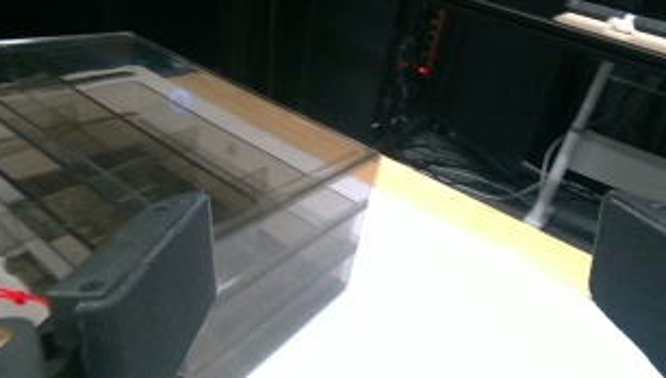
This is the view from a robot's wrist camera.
Judging by depth only, is the point at <215, 329> nearer to the viewer than the point at <452, 83>?
A) Yes B) No
A

Judging by depth only, is the point at <215, 42> nearer to the viewer than the point at <207, 355>?
A) Yes B) No
B

Judging by depth only, is the point at <541, 203> nearer to the viewer than the point at <16, 131>?
A) Yes B) No
B

Quick sanity check: the point at <274, 85> more than 8 feet out from the camera?
A) No B) Yes
A

distance the point at <215, 329> and the point at <452, 83>
A) 4 feet B) 6 feet
B

